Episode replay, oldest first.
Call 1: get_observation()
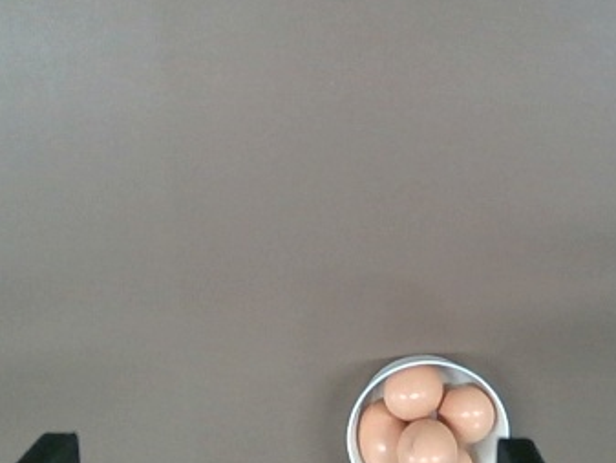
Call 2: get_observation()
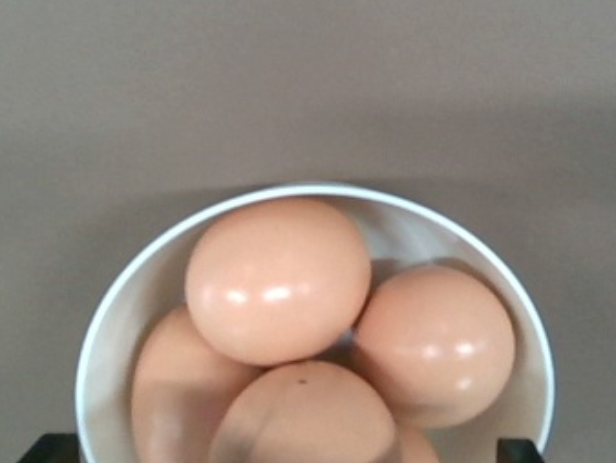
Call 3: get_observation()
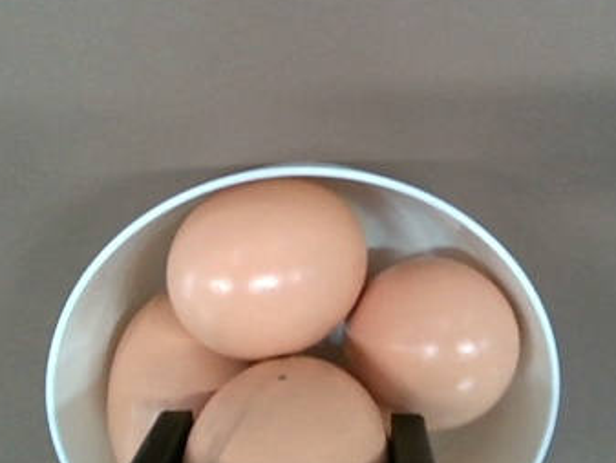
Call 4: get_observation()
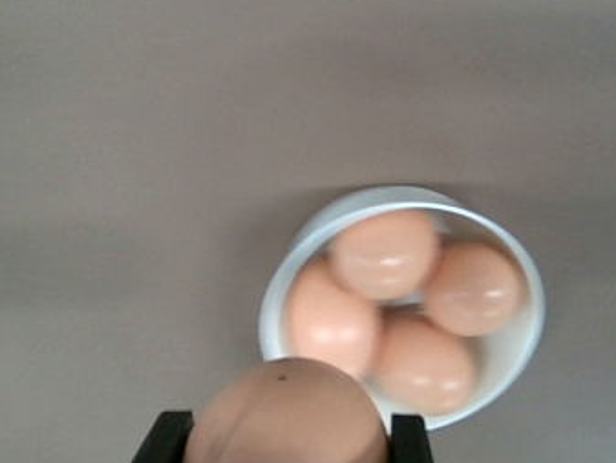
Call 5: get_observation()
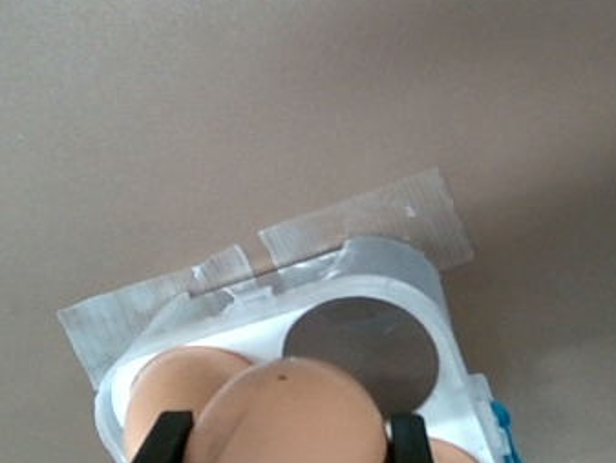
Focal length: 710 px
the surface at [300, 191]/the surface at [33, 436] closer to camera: surface at [300, 191]
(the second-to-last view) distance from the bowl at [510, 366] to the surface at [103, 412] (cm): 20
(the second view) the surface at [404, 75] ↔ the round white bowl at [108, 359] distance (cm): 11
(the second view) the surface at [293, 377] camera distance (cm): 16
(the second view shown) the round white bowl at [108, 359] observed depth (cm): 19
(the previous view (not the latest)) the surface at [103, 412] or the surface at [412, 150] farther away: surface at [103, 412]
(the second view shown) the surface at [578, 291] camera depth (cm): 21
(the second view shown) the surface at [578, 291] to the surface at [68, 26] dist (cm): 17
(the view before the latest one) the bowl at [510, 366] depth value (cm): 31
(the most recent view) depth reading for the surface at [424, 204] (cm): 20
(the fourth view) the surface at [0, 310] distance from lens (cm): 34
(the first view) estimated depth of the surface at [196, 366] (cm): 56
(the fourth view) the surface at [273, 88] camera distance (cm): 30
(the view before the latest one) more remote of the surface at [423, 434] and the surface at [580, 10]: surface at [580, 10]
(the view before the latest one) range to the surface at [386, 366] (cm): 31
